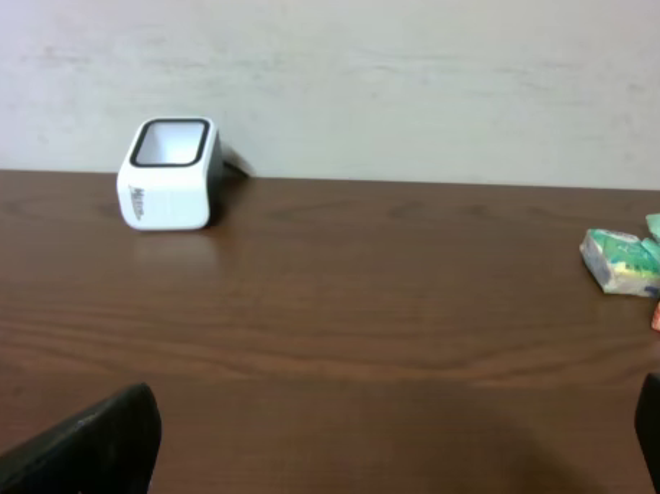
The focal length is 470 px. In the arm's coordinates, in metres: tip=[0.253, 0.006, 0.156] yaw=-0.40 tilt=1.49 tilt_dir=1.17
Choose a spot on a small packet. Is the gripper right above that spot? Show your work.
Small packet: at (623, 267)
Spot straight below the gripper: below the image
Error right in the image ≈ 0.201 m
Error up in the image ≈ 0.286 m
Image right, in the arm's axes = (cos(yaw), sin(yaw)) = (cos(-0.40), sin(-0.40)) = (0.921, -0.389)
Image up, in the arm's axes = (-sin(yaw), cos(yaw)) = (0.389, 0.921)
Move = error right × image right + error up × image up = 0.201 × (0.921, -0.389) + 0.286 × (0.389, 0.921) = (0.296, 0.185) m
Target = tip + move = (0.253, 0.006) + (0.296, 0.185) = (0.549, 0.191) m
Length of the move = √(0.296² + 0.185²) = 0.349 m
Lined up (within 0.02 m)? 0.349 ≥ 0.02, so no
